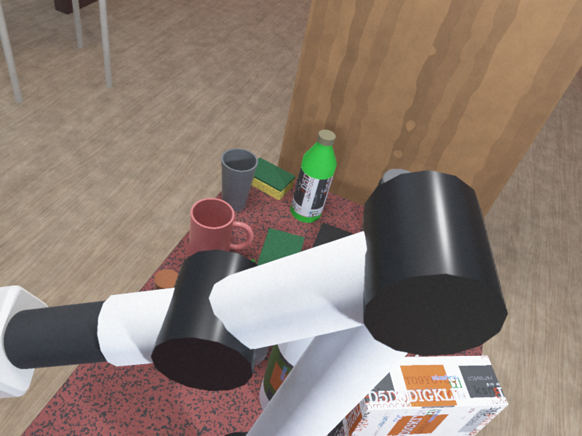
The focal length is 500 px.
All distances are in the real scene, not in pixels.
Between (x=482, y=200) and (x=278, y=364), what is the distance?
2.772 ft

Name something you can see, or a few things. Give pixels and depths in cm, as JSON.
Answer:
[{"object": "cup", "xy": [237, 179], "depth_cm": 88.8}, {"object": "sponge", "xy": [272, 179], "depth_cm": 99.5}, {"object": "box", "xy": [428, 400], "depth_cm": 53.5}, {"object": "bottle", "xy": [314, 179], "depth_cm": 89.3}]

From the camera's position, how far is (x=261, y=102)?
242.6cm

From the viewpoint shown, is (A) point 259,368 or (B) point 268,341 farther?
(A) point 259,368

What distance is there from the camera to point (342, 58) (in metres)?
1.159

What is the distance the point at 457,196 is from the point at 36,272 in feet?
5.133

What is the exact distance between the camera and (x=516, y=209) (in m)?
2.191

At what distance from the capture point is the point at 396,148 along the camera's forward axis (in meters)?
1.251

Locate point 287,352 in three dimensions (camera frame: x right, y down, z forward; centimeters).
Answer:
(-0.4, 15.3, 57.1)

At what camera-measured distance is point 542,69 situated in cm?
101.4

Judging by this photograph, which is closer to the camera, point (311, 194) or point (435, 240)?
point (435, 240)

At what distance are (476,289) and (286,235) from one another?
68.7 cm

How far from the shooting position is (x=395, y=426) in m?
0.557

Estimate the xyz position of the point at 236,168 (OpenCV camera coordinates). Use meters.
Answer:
(-0.103, -0.094, 0.943)

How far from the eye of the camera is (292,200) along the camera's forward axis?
3.172 ft

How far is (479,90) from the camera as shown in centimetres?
108.7

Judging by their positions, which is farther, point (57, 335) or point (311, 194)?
point (311, 194)

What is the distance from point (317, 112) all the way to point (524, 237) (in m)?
1.247
